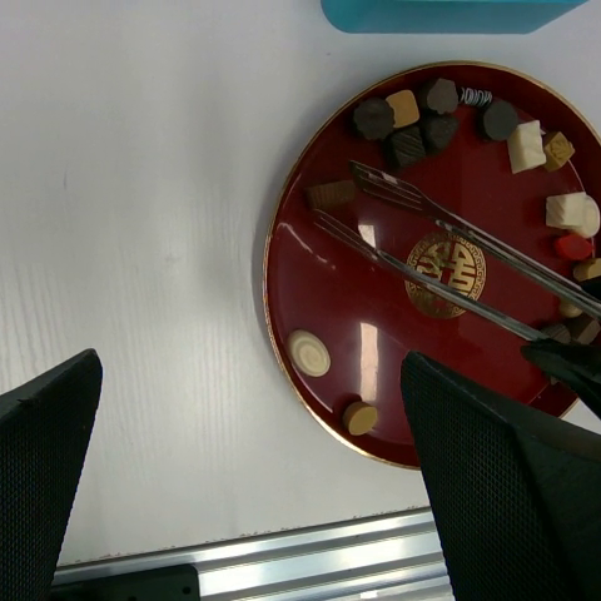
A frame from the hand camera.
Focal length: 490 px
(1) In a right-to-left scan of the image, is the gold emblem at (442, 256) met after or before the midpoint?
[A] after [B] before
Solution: B
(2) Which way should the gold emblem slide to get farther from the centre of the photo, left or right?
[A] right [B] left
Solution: A
